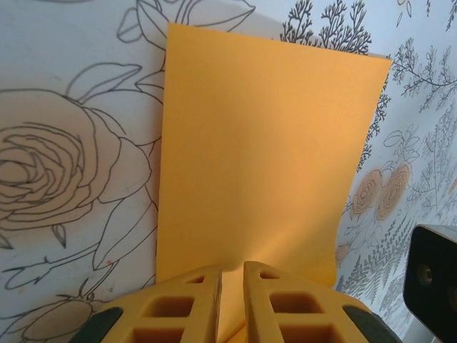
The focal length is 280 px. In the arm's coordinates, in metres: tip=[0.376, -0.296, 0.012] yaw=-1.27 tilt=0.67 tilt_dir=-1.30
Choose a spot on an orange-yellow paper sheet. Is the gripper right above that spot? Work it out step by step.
Orange-yellow paper sheet: at (267, 118)
Where the gripper would land: (227, 272)
Error right in the image ≈ 0.014 m
Error up in the image ≈ 0.051 m
Image right, in the arm's axes = (cos(yaw), sin(yaw)) = (cos(-1.27), sin(-1.27)) = (0.296, -0.955)
Image up, in the arm's axes = (-sin(yaw), cos(yaw)) = (0.955, 0.296)
Move = error right × image right + error up × image up = 0.014 × (0.296, -0.955) + 0.051 × (0.955, 0.296) = (0.053, 0.002) m
Goal = tip + move = (0.376, -0.296) + (0.053, 0.002) = (0.429, -0.294) m
Distance to move = √(0.053² + 0.002²) = 0.053 m
Lined up (within 0.02 m)? 0.053 ≥ 0.02, so no
